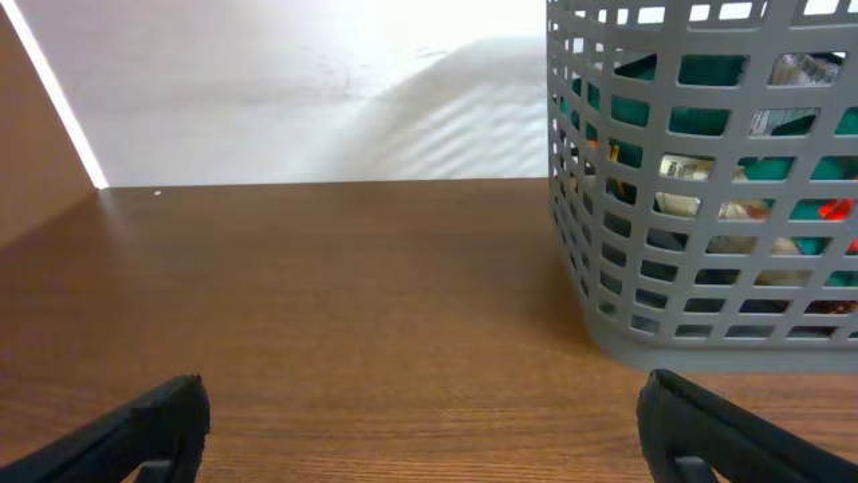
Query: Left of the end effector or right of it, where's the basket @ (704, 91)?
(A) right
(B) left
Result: A
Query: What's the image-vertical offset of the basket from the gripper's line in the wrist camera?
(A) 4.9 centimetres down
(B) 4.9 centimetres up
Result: B
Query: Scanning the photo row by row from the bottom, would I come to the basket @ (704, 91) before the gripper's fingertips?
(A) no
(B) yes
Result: A
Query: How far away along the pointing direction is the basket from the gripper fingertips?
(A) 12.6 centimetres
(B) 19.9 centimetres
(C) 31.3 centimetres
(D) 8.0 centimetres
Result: A
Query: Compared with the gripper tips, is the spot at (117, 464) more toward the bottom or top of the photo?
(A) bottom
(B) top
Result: A
